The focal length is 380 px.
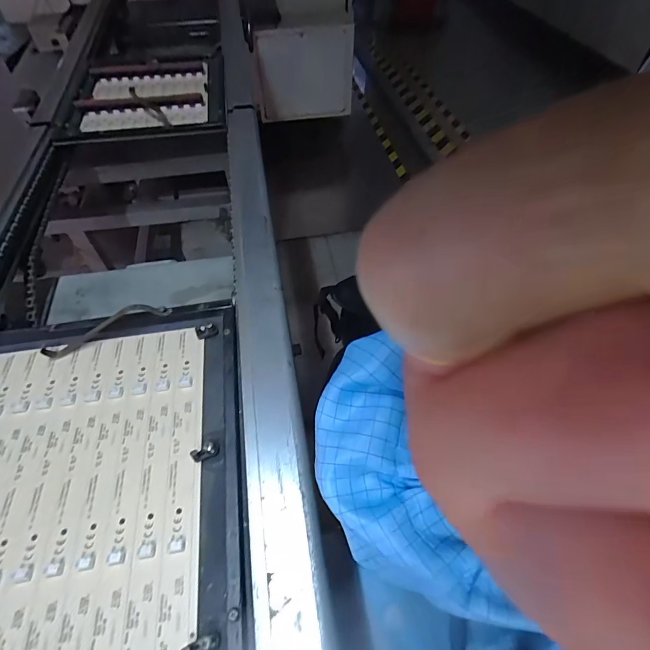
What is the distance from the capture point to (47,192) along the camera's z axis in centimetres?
55.7

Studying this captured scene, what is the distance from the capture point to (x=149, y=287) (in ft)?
1.858

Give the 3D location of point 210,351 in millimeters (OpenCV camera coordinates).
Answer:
(-109, 25, 365)

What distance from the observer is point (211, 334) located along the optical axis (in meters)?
0.376

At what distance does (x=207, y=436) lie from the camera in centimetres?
31.4

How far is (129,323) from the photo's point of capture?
1.279ft

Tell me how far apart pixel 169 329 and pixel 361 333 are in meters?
0.599

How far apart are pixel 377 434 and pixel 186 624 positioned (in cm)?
21.9

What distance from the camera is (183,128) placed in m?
0.607

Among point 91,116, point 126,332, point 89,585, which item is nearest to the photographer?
point 89,585

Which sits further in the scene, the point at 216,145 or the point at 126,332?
the point at 216,145

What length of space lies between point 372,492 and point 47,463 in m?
0.300

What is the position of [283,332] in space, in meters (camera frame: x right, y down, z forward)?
(-0.040, 0.007, 0.371)

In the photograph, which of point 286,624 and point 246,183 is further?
point 246,183

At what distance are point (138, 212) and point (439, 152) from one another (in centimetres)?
138.1

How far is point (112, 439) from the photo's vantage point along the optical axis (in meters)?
0.315

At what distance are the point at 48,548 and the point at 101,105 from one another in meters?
0.639

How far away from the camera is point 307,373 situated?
1.073 metres

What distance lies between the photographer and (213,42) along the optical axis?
929mm

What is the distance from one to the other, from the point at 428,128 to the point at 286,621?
197.2cm

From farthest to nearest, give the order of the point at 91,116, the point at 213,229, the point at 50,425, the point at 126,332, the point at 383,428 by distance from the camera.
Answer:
the point at 213,229 > the point at 91,116 > the point at 126,332 > the point at 50,425 > the point at 383,428

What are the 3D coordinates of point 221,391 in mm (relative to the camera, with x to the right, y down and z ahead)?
(-91, 58, 336)
